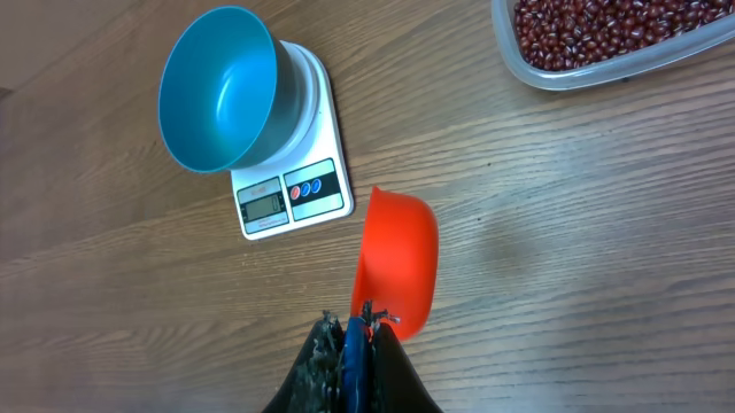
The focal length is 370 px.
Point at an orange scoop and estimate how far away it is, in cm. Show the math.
Location: (399, 251)
Opposite edges: (358, 258), (435, 271)
Size in the image = √((435 - 358)² + (271 - 258)²) = 78 px
Physical size ≈ 2.9 cm
Depth = focal length × physical size / size in the image = 370 × 2.9 / 78 = 13.8 cm
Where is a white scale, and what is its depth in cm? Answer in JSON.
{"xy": [292, 191], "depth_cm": 41.7}
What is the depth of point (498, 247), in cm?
33.2
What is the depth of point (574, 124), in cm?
31.1
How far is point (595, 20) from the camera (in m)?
0.268
